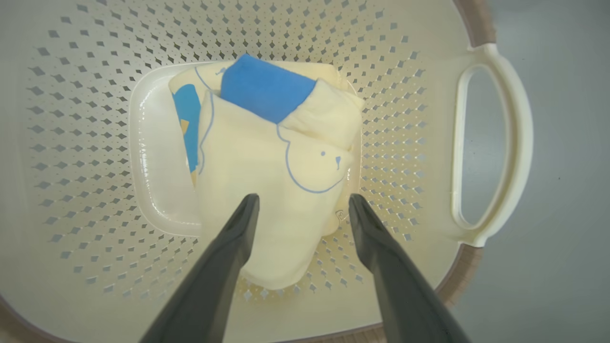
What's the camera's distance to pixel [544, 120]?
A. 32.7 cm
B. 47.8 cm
A
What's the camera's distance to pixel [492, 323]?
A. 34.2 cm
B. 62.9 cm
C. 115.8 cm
A
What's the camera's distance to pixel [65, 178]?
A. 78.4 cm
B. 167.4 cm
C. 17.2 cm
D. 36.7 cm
C
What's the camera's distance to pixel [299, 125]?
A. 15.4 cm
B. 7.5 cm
A
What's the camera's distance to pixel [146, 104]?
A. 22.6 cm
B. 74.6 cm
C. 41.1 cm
A
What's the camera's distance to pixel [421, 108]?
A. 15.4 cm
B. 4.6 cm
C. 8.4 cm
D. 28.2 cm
A
